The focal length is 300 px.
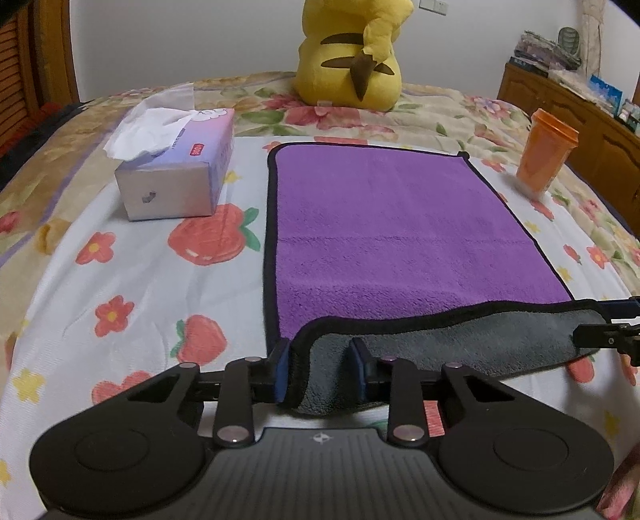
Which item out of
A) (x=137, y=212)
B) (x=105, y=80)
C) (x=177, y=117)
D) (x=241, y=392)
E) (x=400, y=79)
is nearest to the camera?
(x=241, y=392)

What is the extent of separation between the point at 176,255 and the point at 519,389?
275 millimetres

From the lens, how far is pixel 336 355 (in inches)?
5.94

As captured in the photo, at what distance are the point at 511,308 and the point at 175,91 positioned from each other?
14.99 inches

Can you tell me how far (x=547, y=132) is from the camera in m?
0.292

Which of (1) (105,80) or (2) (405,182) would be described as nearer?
(2) (405,182)

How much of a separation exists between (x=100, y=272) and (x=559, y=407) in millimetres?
374

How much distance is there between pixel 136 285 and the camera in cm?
19.1

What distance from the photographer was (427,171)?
353mm

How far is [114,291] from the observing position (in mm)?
183

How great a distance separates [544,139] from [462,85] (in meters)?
1.572

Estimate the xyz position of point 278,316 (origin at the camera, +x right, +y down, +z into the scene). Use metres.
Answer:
(-0.028, 0.025, 0.183)

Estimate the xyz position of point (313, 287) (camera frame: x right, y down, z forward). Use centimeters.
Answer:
(-0.6, 0.7, 19.8)

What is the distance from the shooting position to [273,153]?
1.101ft

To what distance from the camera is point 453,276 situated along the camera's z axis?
0.228m

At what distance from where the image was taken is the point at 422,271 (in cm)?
22.6

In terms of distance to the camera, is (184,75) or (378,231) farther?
(184,75)

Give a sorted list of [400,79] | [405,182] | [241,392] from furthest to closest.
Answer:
1. [400,79]
2. [405,182]
3. [241,392]

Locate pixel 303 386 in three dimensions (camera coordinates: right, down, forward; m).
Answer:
(-0.009, 0.053, 0.136)

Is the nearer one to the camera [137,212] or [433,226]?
[137,212]

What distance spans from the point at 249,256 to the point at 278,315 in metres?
0.061

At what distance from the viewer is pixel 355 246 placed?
23.6 centimetres

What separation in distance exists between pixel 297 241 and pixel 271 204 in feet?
0.187
